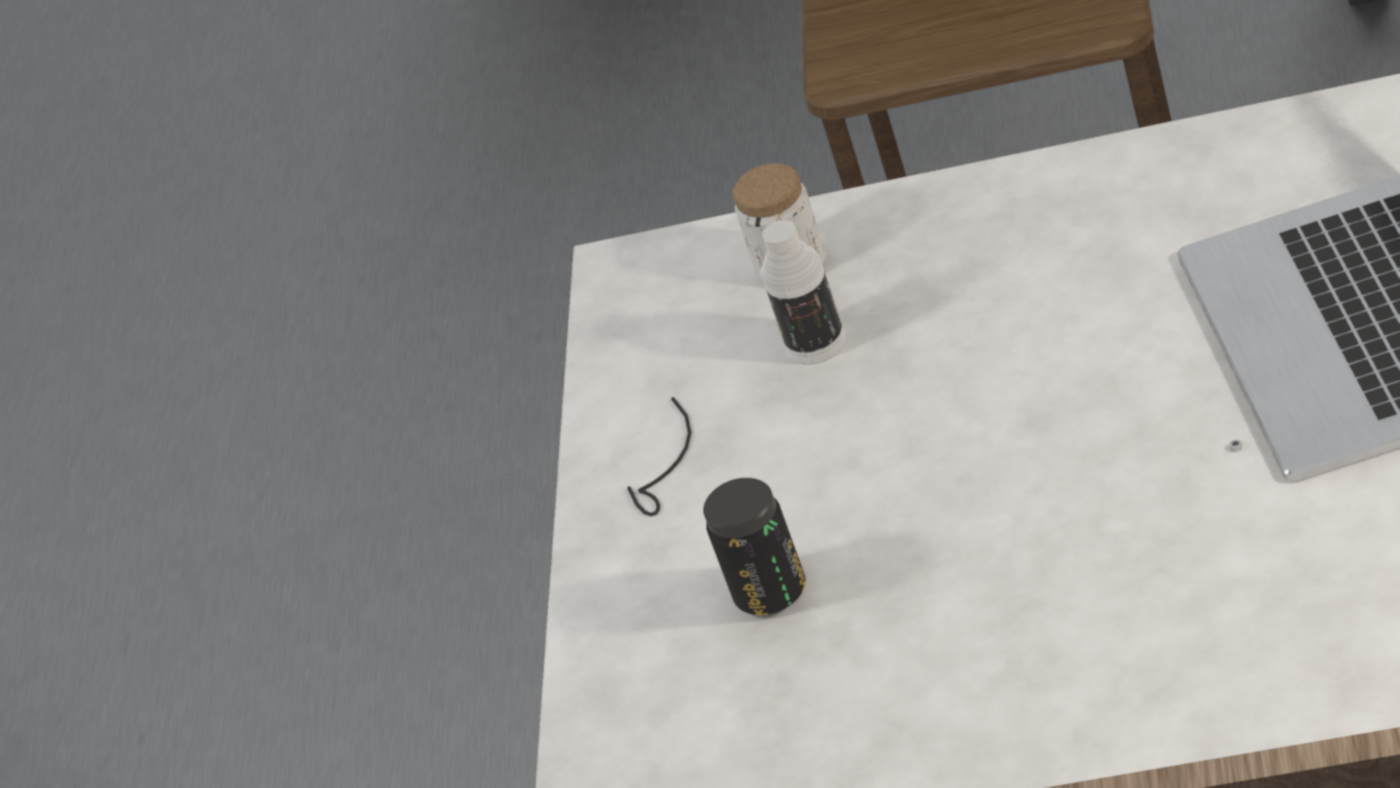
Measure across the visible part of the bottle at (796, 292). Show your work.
Actual size ≈ 5.4 cm
Opposite edges: (770, 301), (827, 282)
Size in the image = sqrt((827 - 770)^2 + (301 - 282)^2) = 60 px
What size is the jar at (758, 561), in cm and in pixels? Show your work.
Actual size ≈ 11.6 cm
Opposite edges: (729, 480), (776, 611)
Size in the image = sqrt((776 - 729)^2 + (611 - 480)^2) = 139 px
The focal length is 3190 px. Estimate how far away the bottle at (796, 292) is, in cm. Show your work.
Distance = focal length * actual size / size in the image = 3190 * 5.4 / 60 = 287.1 cm
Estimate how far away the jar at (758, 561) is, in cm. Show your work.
Distance = focal length * actual size / size in the image = 3190 * 11.6 / 139 = 266.2 cm
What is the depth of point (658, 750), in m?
2.555
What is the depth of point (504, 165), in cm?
485.8
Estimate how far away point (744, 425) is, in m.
2.818
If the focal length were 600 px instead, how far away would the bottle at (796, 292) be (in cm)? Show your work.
Distance = focal length * actual size / size in the image = 600 * 5.4 / 60 = 54.0 cm
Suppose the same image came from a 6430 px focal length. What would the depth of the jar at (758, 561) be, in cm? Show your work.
Distance = focal length * actual size / size in the image = 6430 * 11.6 / 139 = 536.6 cm
